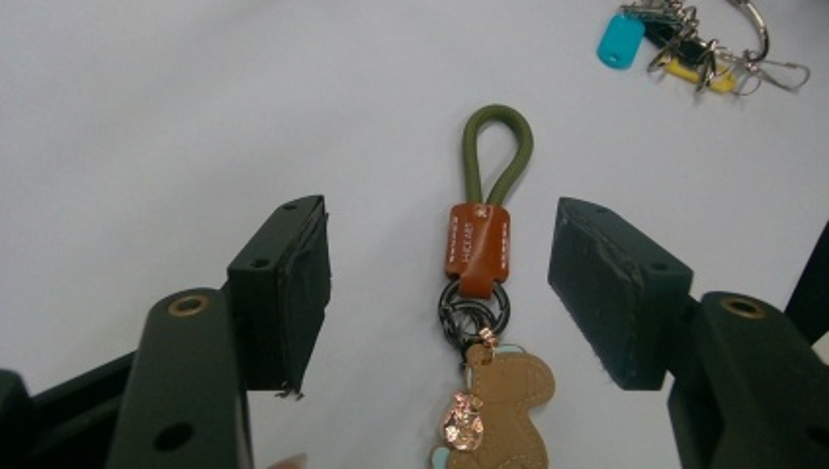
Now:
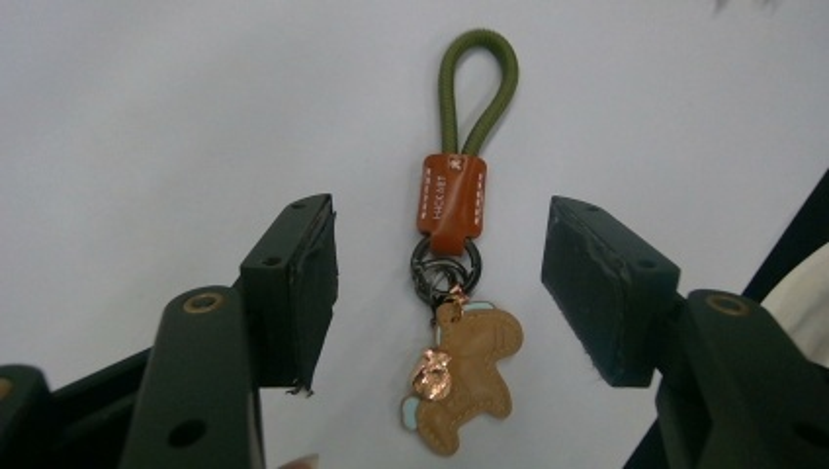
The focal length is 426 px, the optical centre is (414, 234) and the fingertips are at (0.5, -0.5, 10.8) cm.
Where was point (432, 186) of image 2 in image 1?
[460, 232]
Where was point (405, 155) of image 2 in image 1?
[432, 207]
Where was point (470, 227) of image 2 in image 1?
[497, 271]
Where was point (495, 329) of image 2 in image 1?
[526, 374]
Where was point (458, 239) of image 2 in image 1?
[486, 281]
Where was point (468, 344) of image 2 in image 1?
[499, 390]
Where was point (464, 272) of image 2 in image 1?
[492, 317]
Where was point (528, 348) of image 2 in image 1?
[561, 398]
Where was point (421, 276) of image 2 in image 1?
[449, 317]
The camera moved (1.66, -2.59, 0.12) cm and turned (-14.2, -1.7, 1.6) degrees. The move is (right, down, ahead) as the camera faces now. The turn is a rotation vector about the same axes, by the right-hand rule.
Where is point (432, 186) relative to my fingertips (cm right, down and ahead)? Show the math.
Match in image 1: (460, 232)
Lens distortion: small
Without the rotation = (460, 232) rotated by (14.2, 1.7, -1.6) degrees = (473, 122)
Parallax in y = 122 − 186 = -64 px
Pixels from centre = 122 − 234 = -112 px
Depth = (focal length × move down − pixels from centre × move ahead) / parallax = (426 × (-2.59) − (-112) × 0.12) / (-64) = (-1103.34 − (-13.44)) / (-64) = -1089.9 / (-64) = 17.0 cm
Right of the camera = (x − centre x) × depth / focal length = (432 − 414) × 17.0 / 426 = 0.7 cm
Down from the camera = (y − centre y) × depth / focal length = (186 − 234) × 17.0 / 426 = -1.9 cm
Offset = (right, down, depth) − fingertips = (0.7, -1.9, 17.0) − (0.5, -0.5, 10.8) = (0.2, -1.4, 6.2) cm
Between the fingers? no
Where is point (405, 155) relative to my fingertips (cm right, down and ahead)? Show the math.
Match in image 1: (432, 207)
Lens distortion: small
Without the rotation = (432, 207) rotated by (14.2, 1.7, -1.6) degrees = (444, 96)
Parallax in y = 96 − 155 = -59 px
Pixels from centre = 96 − 234 = -138 px
Depth = (focal length × move down − pixels from centre × move ahead) / parallax = (426 × (-2.59) − (-138) × 0.12) / (-59) = (-1103.34 − (-16.56)) / (-59) = -1086.78 / (-59) = 18.4 cm
Right of the camera = (x − centre x) × depth / focal length = (405 − 414) × 18.4 / 426 = -0.4 cm
Down from the camera = (y − centre y) × depth / focal length = (155 − 234) × 18.4 / 426 = -3.4 cm
Offset = (right, down, depth) − fingertips = (-0.4, -3.4, 18.4) − (0.5, -0.5, 10.8) = (-0.9, -2.9, 7.6) cm
Between the fingers? no
